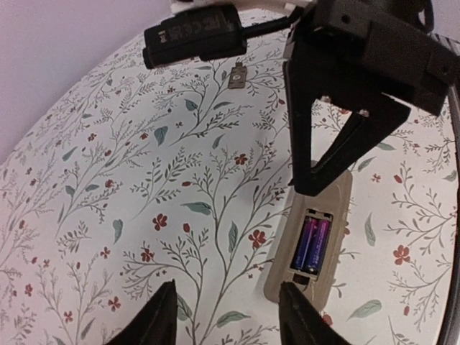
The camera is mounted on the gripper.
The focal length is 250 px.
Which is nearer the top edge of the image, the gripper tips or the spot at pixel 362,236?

the spot at pixel 362,236

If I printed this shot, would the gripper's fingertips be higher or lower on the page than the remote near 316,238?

lower

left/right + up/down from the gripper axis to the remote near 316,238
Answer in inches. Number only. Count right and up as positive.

(2.6, -1.4)

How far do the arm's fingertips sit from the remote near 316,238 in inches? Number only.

4.1

